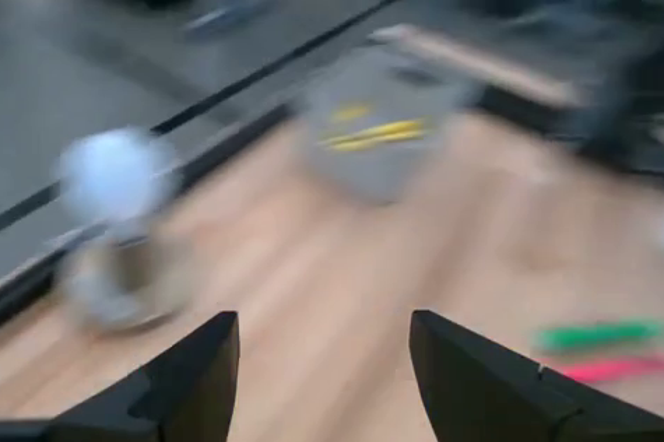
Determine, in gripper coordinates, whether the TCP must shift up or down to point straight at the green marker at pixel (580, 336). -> down
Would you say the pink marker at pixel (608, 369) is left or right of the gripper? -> right
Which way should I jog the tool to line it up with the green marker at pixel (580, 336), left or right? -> right
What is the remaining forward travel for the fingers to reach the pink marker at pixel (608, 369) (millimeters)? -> 224
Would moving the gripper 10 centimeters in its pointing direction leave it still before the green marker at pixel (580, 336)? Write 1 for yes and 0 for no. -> 1
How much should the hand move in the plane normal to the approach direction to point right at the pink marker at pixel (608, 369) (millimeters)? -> right by 257, down by 162
